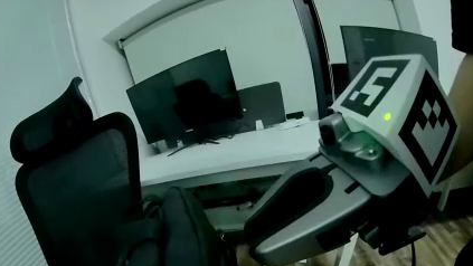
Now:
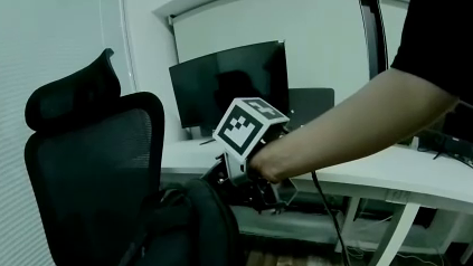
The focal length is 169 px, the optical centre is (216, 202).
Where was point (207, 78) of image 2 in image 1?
[164, 94]
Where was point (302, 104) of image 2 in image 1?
[252, 101]
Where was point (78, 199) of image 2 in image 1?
[69, 221]
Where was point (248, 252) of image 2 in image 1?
[236, 246]
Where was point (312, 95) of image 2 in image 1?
[260, 91]
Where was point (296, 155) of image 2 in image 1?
moved
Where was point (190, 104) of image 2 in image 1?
[152, 121]
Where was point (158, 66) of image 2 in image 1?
[115, 90]
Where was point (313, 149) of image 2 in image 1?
moved
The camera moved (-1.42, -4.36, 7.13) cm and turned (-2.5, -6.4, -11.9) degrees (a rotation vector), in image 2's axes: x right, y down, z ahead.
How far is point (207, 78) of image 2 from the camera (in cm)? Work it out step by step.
In image 1: (164, 94)
Lens distortion: too large to triangulate
Depth by eye ≈ 78.3 cm
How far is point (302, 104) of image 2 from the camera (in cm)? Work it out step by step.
In image 1: (252, 101)
Lens distortion: too large to triangulate
Depth by eye ≈ 78.6 cm
